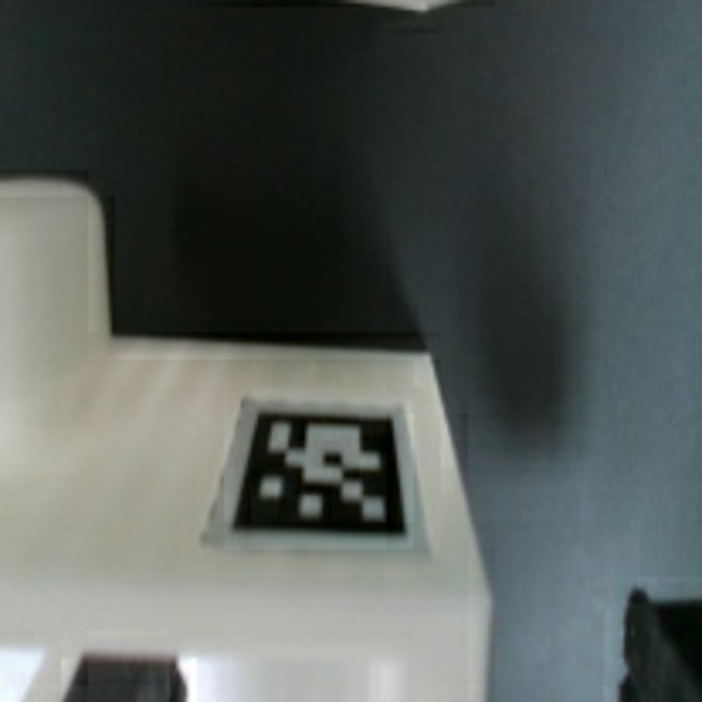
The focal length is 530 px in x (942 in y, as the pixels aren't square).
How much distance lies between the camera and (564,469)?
98 millimetres

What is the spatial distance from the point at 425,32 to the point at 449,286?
2.4 centimetres

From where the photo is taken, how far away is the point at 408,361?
0.296 ft

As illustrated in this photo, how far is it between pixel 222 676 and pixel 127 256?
0.05 metres

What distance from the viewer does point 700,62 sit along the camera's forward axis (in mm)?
86

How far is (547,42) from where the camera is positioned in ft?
0.28

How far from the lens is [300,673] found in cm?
10.3

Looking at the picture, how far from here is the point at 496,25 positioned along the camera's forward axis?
8.5 centimetres

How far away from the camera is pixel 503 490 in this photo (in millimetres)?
99

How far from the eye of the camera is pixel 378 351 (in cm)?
9.3

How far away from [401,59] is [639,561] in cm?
7.0

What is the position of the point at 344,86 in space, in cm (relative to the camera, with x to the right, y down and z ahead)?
(-0.1, -2.4, 8.6)

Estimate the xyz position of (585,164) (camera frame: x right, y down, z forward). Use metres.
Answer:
(0.039, -0.018, 0.089)

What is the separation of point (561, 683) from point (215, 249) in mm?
82

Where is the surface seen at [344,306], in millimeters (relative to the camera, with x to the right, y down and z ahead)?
(-1, -4, 93)

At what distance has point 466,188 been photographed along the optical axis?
8.9 centimetres

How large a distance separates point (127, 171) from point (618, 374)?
8.7cm

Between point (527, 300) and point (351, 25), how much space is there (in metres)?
0.04
